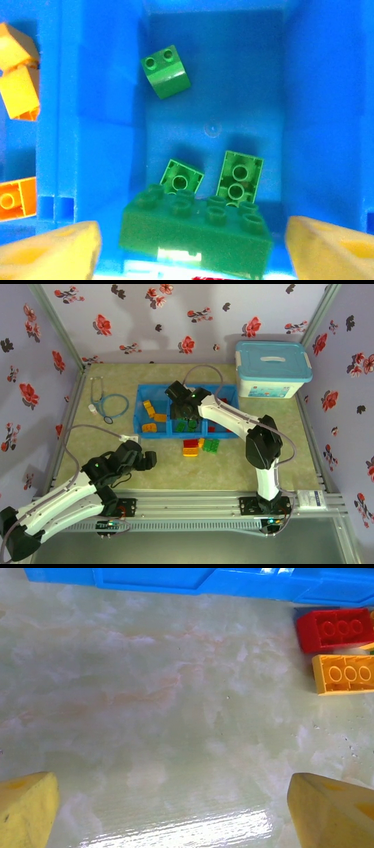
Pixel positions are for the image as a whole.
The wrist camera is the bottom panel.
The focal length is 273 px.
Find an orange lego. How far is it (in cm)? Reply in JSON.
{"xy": [348, 673], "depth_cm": 23.2}
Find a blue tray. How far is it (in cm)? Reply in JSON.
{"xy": [149, 569], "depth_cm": 16.6}
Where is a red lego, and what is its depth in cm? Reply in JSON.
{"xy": [336, 629], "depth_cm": 23.2}
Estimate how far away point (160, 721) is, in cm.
19.8
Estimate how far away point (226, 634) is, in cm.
22.5
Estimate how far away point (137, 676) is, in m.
0.198
